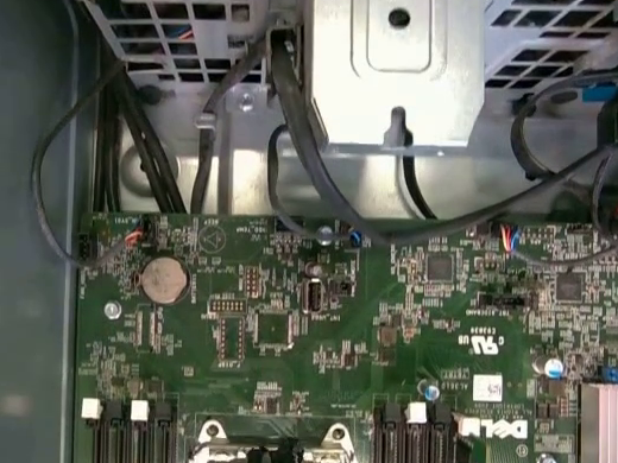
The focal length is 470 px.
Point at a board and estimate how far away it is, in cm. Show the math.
Location: (277, 333)
Opposite edges: (75, 373), (578, 389)
Size in the image = sqrt((578 - 75)^2 + (389 - 373)^2) = 503 px
Real size: about 22.8 cm
Depth = focal length * real size / size in the image = 470 * 22.8 / 503 = 21.3 cm
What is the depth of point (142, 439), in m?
0.209
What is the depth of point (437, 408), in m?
0.193
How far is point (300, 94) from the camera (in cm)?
14.2
